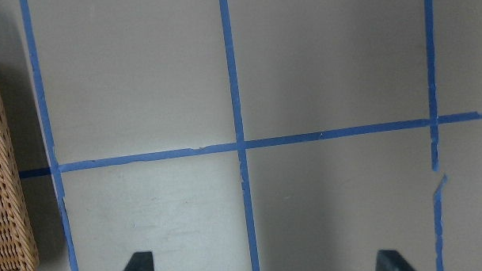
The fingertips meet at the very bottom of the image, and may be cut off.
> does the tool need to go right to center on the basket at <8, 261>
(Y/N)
N
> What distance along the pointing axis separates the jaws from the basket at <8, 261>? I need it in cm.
The basket at <8, 261> is 28.1 cm ahead.
